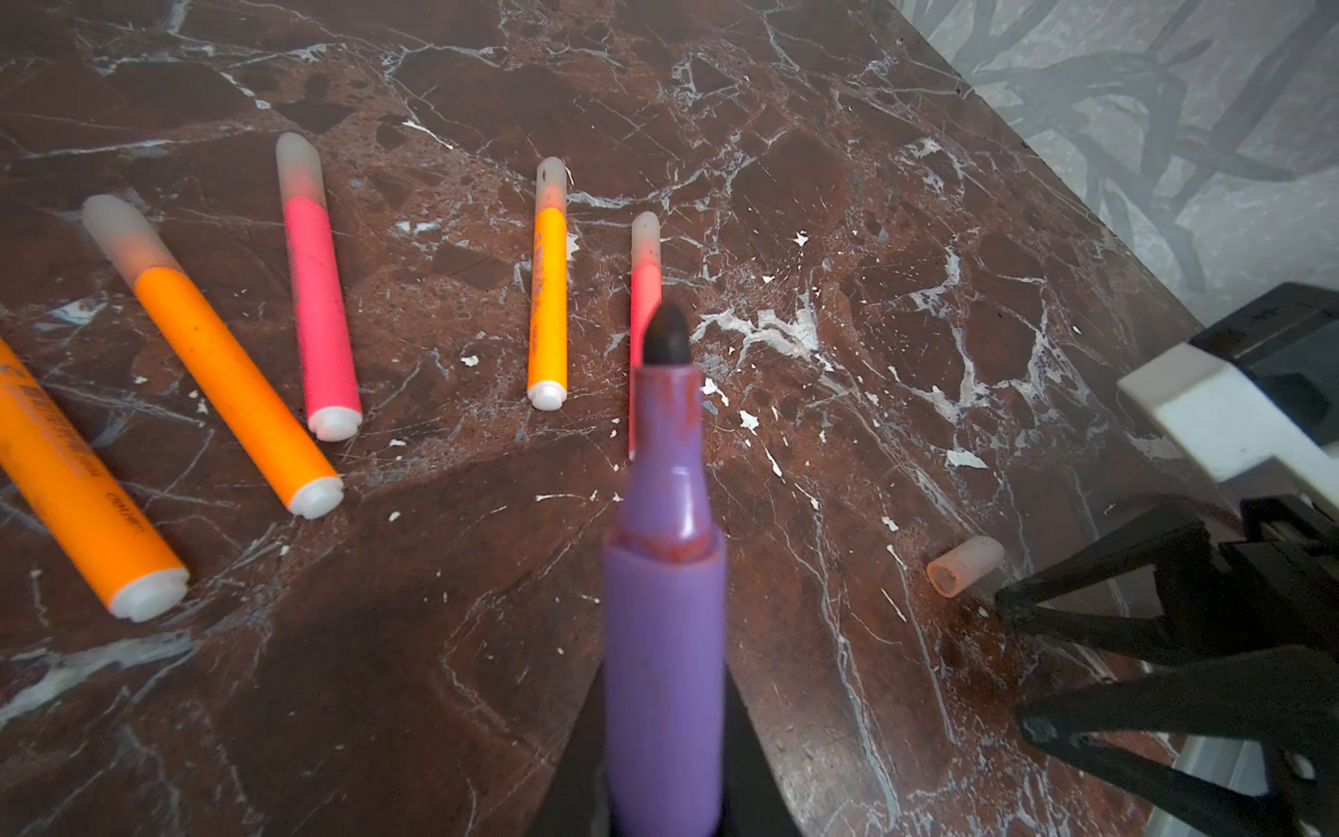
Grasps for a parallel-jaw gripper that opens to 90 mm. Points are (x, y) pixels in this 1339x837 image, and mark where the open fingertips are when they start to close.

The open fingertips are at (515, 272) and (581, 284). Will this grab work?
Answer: Yes

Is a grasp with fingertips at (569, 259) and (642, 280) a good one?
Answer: No

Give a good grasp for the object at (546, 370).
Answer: [[508, 273], [588, 285]]

